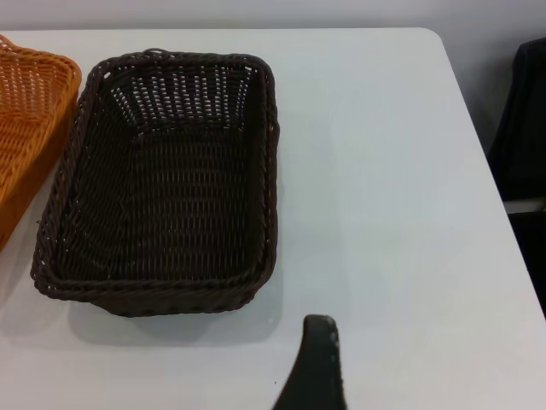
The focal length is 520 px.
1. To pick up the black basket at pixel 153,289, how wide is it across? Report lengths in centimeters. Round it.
Just about 20 cm.
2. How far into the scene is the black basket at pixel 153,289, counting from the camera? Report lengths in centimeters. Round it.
The black basket at pixel 153,289 sits about 42 cm away.
